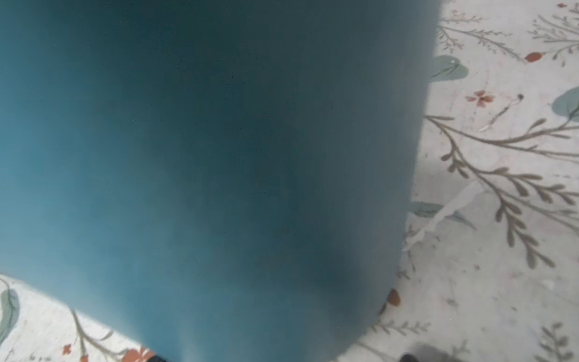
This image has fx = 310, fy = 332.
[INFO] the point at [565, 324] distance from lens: 0.096 m.
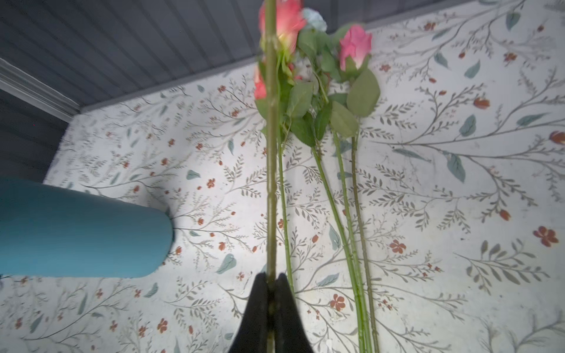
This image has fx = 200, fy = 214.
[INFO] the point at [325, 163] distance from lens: 0.286 m.
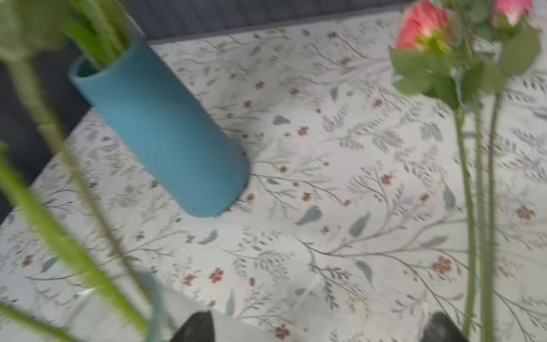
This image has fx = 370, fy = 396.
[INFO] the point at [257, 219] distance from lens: 0.456 m.
